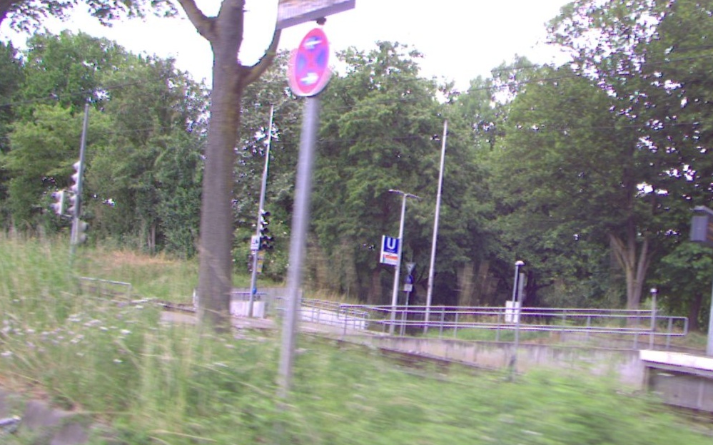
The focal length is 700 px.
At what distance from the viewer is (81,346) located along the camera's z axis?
17.4 ft

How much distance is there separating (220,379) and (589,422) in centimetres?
284

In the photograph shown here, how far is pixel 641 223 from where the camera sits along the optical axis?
1960cm

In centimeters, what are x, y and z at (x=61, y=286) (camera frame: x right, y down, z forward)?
(-334, 75, 889)

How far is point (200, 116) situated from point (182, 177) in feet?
18.9

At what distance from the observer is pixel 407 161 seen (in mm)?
30925

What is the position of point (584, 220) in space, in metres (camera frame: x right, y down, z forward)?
(6.83, -0.15, 20.62)

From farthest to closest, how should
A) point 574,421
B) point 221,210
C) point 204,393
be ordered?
point 221,210 > point 204,393 > point 574,421

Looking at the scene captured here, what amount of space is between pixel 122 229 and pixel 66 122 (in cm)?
1247

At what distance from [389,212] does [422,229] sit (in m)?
2.22

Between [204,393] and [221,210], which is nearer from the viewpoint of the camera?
[204,393]

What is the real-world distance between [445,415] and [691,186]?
54.2 ft

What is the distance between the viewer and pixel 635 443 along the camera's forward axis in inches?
162

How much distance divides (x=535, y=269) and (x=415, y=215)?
8816mm

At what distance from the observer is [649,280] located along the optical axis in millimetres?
21556

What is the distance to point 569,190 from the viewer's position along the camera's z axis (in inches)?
792

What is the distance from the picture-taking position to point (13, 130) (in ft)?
160

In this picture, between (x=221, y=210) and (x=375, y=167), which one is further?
(x=375, y=167)

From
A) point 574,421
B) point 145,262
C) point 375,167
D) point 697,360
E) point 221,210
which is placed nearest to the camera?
point 574,421

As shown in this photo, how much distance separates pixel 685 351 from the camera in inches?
659

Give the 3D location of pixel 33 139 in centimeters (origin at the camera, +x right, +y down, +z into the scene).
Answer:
(-1905, -452, 4787)

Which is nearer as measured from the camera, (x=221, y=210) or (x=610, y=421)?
(x=610, y=421)

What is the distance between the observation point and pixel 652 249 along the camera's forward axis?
22.2m
